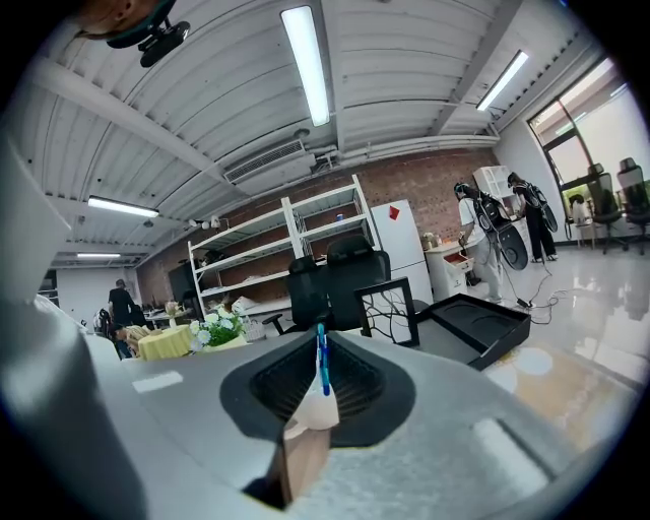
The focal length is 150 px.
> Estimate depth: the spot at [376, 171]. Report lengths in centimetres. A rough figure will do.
Close to 235 cm.
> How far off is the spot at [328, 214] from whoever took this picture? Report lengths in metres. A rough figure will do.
It's roughly 2.43 m from the lens.
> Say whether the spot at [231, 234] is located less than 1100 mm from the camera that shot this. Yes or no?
no
